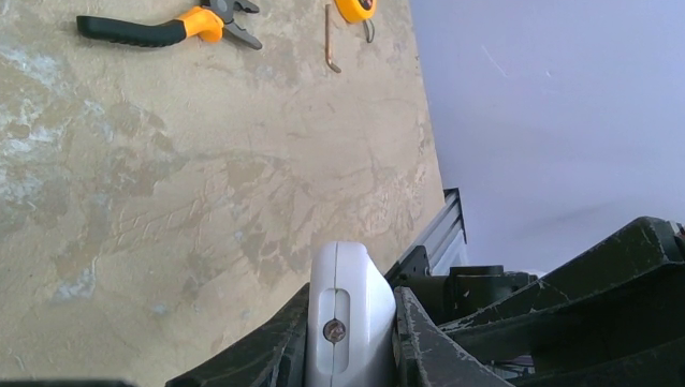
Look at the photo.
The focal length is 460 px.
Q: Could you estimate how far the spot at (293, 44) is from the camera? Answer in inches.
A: Maybe 15.7in.
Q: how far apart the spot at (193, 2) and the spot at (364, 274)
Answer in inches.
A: Straight line: 10.3in.
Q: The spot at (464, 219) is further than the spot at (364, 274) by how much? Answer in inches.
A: Looks like 26.2in.
